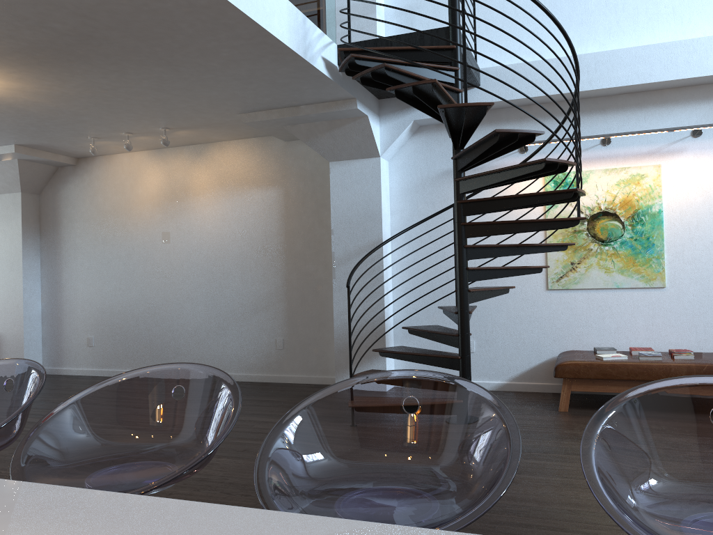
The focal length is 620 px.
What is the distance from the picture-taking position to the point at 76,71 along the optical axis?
5.06 metres

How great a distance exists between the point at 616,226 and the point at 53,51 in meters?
5.24

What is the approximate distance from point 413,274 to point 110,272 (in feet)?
13.8

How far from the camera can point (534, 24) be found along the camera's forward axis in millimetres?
6451

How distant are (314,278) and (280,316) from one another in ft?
2.10

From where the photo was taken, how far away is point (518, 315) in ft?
21.3

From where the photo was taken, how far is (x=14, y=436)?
1.67 m

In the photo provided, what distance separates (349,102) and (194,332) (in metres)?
3.64

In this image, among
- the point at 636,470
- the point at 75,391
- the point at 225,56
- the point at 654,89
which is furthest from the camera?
the point at 75,391

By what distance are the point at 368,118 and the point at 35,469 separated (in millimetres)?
5427

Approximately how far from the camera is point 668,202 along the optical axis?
236 inches

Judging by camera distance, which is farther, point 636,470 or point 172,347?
point 172,347

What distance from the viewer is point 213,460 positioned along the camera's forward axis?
429 cm

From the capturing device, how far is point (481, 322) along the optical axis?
662 cm

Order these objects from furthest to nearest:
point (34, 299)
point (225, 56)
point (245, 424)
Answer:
point (34, 299) → point (245, 424) → point (225, 56)

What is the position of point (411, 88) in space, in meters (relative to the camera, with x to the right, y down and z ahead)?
(0.40, -1.28, 4.43)

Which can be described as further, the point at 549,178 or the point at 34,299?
the point at 34,299

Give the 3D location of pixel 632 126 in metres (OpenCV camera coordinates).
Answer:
(2.74, -1.40, 6.12)

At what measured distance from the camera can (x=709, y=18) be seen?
19.3 ft

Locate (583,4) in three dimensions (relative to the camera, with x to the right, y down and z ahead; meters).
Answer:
(2.31, -2.68, 6.29)

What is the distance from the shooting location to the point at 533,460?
408cm

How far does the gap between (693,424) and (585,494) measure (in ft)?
8.06

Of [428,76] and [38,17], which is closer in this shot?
[38,17]
